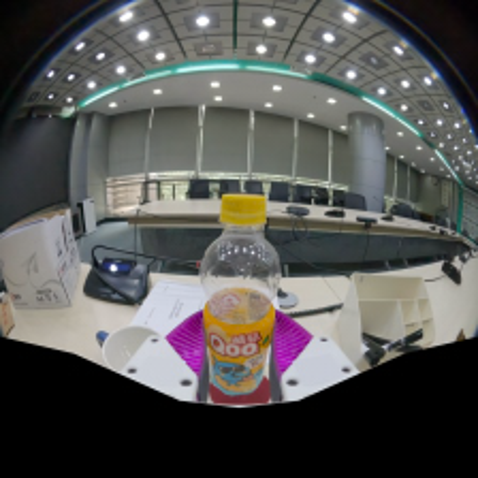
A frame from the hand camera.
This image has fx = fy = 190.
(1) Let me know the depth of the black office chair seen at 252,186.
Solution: ~469.2 centimetres
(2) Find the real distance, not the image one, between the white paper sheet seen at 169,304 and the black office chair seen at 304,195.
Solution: ~512.8 centimetres
